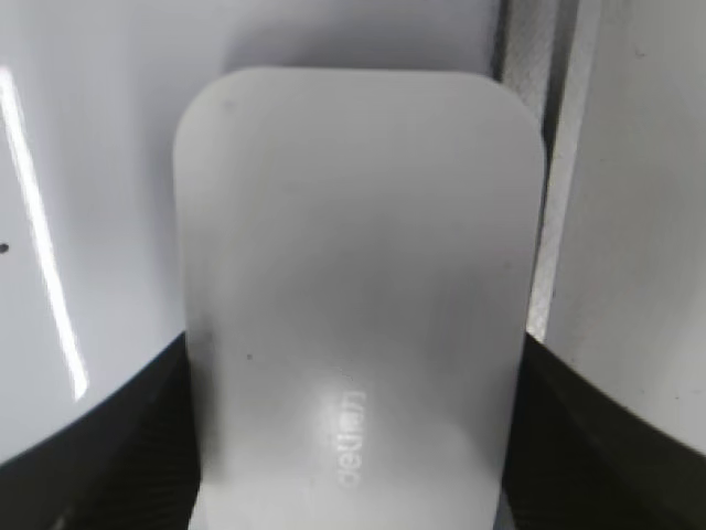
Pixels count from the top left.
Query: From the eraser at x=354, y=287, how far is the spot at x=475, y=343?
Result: 2.4cm
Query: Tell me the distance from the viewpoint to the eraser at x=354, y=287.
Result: 9.2cm
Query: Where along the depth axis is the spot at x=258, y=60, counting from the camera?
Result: 11.3cm
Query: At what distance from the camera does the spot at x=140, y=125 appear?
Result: 11.9cm
